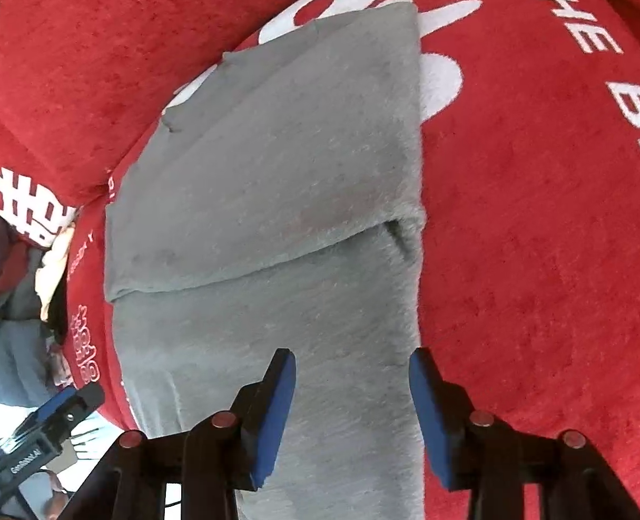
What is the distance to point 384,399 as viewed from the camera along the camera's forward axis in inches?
6.10

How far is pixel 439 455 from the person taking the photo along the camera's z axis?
0.224 feet

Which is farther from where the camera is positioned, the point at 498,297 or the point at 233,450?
the point at 498,297

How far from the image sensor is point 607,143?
0.347 ft

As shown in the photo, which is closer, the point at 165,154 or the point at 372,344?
the point at 372,344

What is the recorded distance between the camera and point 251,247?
8.71 inches

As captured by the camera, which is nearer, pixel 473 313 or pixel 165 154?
pixel 473 313

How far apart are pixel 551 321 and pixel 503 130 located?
0.320 ft

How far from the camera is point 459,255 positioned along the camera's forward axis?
146mm

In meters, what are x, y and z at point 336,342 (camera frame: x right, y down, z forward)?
(0.009, 0.045, 0.173)

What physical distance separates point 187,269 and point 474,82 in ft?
0.848

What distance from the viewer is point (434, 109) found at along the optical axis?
157 mm

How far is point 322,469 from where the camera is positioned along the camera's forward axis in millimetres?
176

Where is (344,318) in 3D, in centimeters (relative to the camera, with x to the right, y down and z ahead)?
(1.3, 3.1, 17.2)

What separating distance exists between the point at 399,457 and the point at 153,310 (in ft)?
0.911

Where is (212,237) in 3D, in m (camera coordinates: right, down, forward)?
(-0.087, -0.019, 0.252)

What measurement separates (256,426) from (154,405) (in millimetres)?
325

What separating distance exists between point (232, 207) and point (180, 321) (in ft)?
0.377

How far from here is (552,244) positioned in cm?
12.1

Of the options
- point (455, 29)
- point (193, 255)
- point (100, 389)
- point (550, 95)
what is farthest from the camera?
point (193, 255)

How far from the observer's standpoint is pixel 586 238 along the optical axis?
11.2 centimetres

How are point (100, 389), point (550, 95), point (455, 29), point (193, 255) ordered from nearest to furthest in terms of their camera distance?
point (550, 95) < point (455, 29) < point (100, 389) < point (193, 255)

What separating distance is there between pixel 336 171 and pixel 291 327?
97 millimetres
